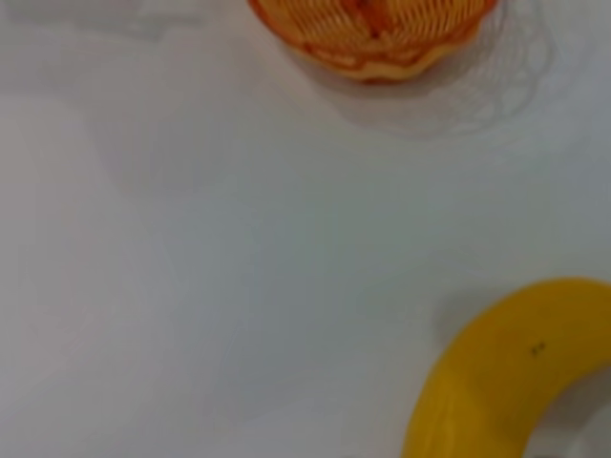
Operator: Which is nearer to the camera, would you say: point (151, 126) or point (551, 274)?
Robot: point (551, 274)
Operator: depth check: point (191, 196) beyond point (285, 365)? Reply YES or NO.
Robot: YES
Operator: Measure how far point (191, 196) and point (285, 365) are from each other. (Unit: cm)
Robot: roughly 9.5 cm
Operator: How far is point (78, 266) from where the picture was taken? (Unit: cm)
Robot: roughly 26.3 cm
